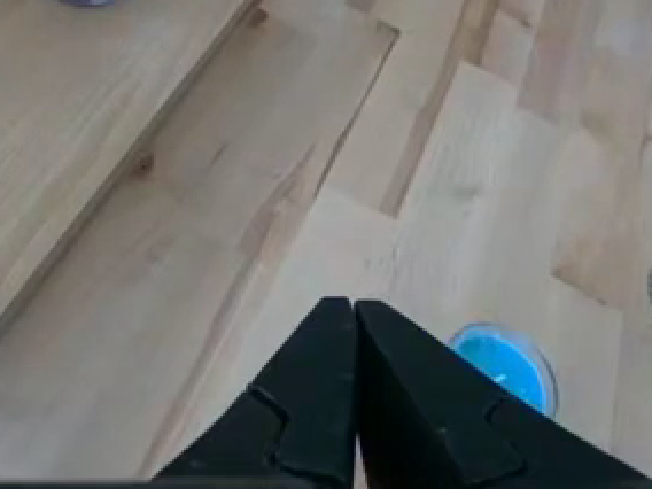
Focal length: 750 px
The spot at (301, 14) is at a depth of 47.4 cm.
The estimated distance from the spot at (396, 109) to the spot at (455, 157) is 4.7 cm.
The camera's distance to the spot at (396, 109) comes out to 45.3 cm.
